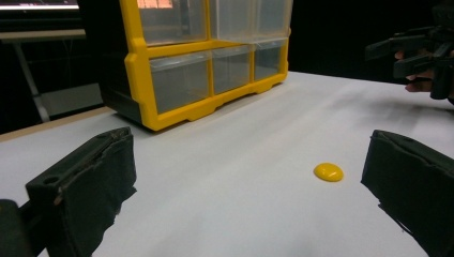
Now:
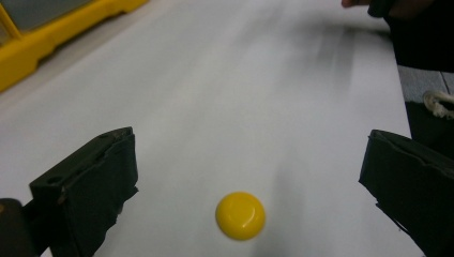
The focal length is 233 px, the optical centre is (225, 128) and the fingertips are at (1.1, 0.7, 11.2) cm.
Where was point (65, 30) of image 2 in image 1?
[230, 96]
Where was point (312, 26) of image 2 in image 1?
[384, 103]
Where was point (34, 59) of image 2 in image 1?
[214, 107]
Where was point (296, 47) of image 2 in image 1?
[369, 113]
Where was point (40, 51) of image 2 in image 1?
[217, 104]
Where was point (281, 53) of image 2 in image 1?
[357, 115]
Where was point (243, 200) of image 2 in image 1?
[330, 166]
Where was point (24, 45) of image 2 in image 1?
[214, 99]
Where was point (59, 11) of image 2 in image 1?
[229, 87]
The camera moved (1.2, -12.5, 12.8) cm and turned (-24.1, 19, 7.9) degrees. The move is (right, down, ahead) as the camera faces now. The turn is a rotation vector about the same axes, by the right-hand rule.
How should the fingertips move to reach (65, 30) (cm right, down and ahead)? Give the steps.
Same point in image 1: (230, 96)
Lens distortion: small
Without the rotation = (230, 96) rotated by (24.1, -19, -7.9) degrees = (129, -18)
Parallax in x = 129 − 65 = 64 px
Pixels from centre = 129 − 225 = -96 px
Depth = (focal length × move right − pixels from centre × move ahead) ÷ parallax = (233 × 1.2 − (-96) × 12.8) ÷ 64 = (279.6 − (-1228.8)) ÷ 64 = 1508.4 ÷ 64 = 23.6 cm
Right of the camera ≈ -16.4 cm
Down from the camera ≈ -10.0 cm
Offset = (right, down, depth) − fingertips = (-16.4, -10.0, 23.6) − (1.1, 0.7, 11.2) = (-17.5, -10.7, 12.4) cm
Is that point where the fingertips would close? no
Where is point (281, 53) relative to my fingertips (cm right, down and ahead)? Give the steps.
Same point in image 1: (357, 115)
Lens distortion: small
Without the rotation = (357, 115) rotated by (24.1, -19, -7.9) degrees = (268, 2)
Parallax in y = 2 − 53 = -51 px
Pixels from centre = 2 − 128 = -126 px
Depth = (focal length × move down − pixels from centre × move ahead) ÷ parallax = (233 × (-12.5) − (-126) × 12.8) ÷ (-51) = (-2912.5 − (-1612.8)) ÷ (-51) = -1299.7 ÷ (-51) = 25.5 cm
Right of the camera = (x − centre x) × depth ÷ focal length = (281 − 225) × 25.5 ÷ 233 = 6.1 cm
Down from the camera = (y − centre y) × depth ÷ focal length = (53 − 128) × 25.5 ÷ 233 = -8.2 cm
Offset = (right, down, depth) − fingertips = (6.1, -8.2, 25.5) − (1.1, 0.7, 11.2) = (5.0, -8.9, 14.3) cm
Is that point where the fingertips would close? no
